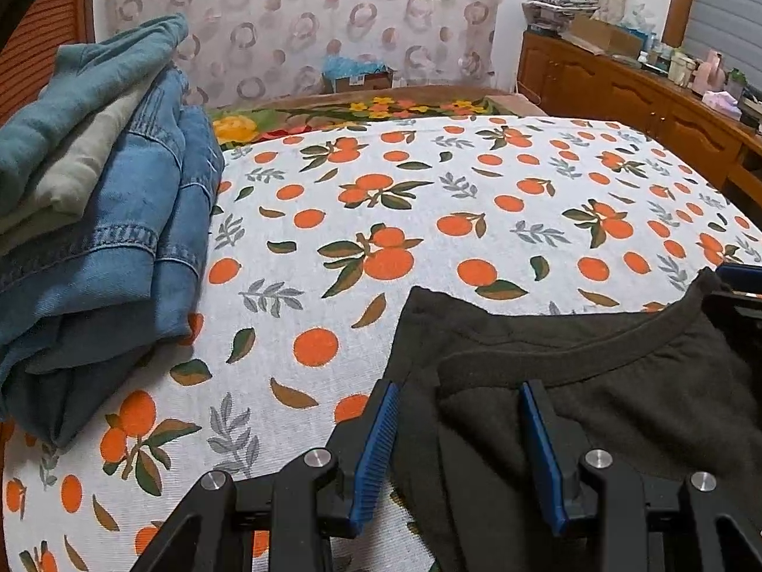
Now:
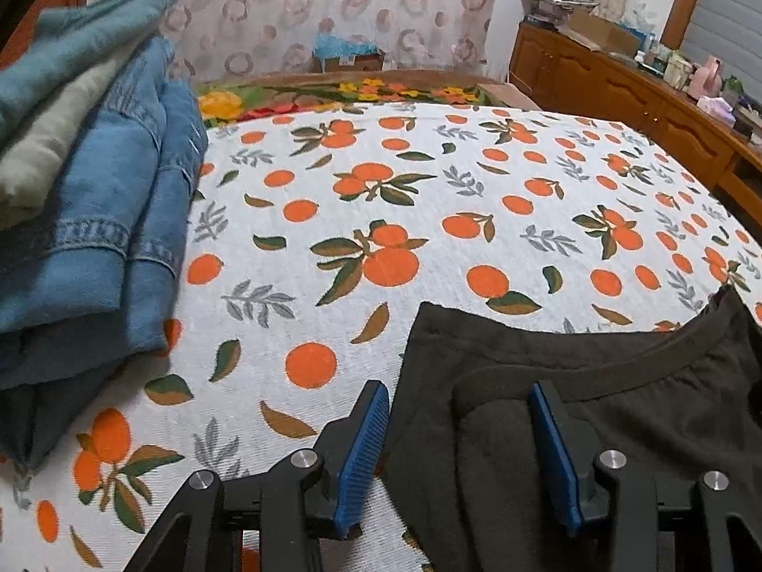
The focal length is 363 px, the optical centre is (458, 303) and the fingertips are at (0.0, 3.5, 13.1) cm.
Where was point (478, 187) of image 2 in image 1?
[471, 190]
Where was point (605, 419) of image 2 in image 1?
[590, 402]
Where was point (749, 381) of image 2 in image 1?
[735, 352]
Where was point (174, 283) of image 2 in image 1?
[197, 282]
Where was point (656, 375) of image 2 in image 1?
[640, 352]
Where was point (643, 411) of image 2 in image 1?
[629, 391]
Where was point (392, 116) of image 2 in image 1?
[394, 131]
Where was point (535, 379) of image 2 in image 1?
[522, 369]
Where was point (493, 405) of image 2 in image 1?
[478, 391]
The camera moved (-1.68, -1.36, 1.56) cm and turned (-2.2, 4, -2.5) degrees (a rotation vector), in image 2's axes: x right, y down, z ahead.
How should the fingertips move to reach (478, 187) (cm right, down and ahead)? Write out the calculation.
Match in image 1: (471, 190)
Lens distortion: small
Corrected for the turn = (471, 190) rotated by (2.2, -4, 2.5) degrees = (451, 175)
Disparity in x = 451 - 478 = -27 px
Pixels from centre = 451 - 458 = -7 px
Depth = (focal length × move right - pixels from centre × move ahead) / disparity = (363 × (-1.68) - (-7) × 1.56) / (-27) = (-609.84 - (-10.92)) / (-27) = -598.92 / (-27) = 22.2 cm
Right of the camera ≈ 1.3 cm
Down from the camera ≈ -7.3 cm
From the fingertips = (right, down, depth) - fingertips = (1.3, -7.3, 22.2) - (0.0, 3.5, 13.1) = (1.3, -10.8, 9.1) cm
If I closed now, would that point be between the fingertips? no
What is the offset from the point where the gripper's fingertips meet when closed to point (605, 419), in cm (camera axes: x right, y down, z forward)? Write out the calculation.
Match in image 1: (590, 402)
Lens distortion: too large to triangulate
Depth ≈ 12.4 cm
Right of the camera ≈ 5.6 cm
Down from the camera ≈ 4.4 cm
From the fingertips = (right, down, depth) - fingertips = (5.6, 4.4, 12.4) - (0.0, 3.5, 13.1) = (5.6, 0.9, -0.7) cm
If I closed now, would that point be between the fingertips? no
